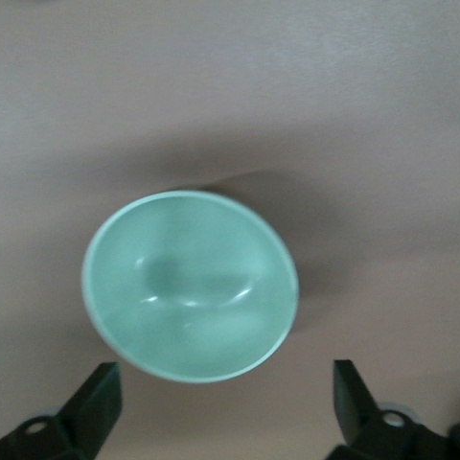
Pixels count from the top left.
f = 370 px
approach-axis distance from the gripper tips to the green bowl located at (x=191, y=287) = 12.2 cm
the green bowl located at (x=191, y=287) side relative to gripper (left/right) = left
